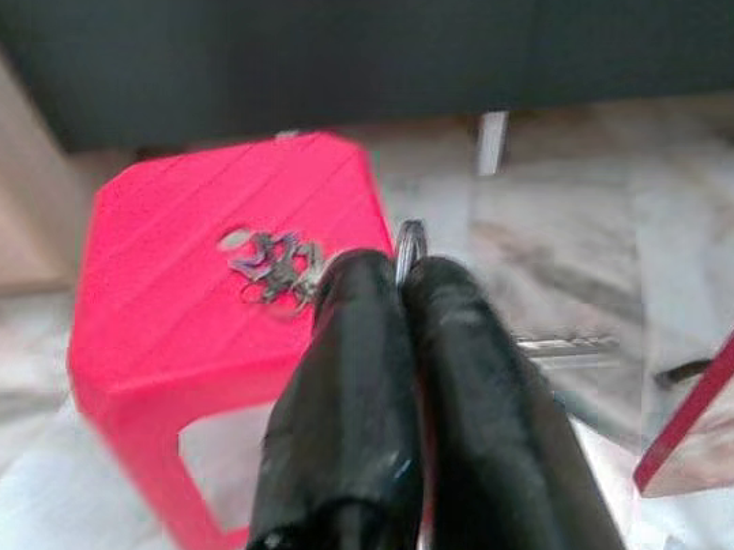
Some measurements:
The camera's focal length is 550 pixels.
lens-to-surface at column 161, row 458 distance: 44.7 cm
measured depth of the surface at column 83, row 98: 86.4 cm
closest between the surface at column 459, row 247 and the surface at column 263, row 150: The surface at column 263, row 150
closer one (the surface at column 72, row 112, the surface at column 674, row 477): The surface at column 674, row 477
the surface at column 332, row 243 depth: 45.5 cm
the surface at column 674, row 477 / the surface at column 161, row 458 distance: 42.9 cm
